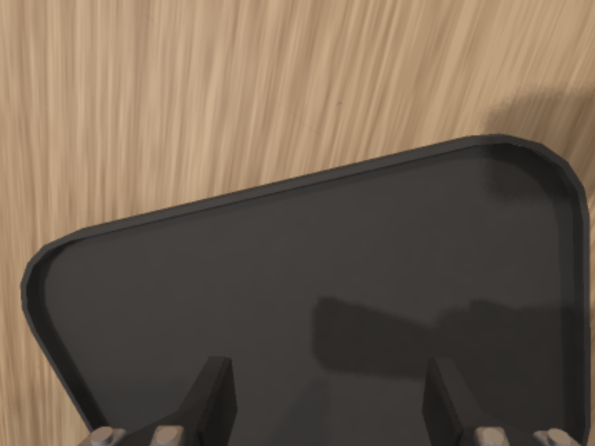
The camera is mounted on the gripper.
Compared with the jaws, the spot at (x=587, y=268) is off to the right.
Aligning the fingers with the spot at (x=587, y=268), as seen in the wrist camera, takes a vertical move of 2 cm up.
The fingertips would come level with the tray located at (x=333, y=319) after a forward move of 6 cm.
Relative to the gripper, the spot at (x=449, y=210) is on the right.
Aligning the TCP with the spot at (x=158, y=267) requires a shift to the left.
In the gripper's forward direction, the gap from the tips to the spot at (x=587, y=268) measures 5 cm.
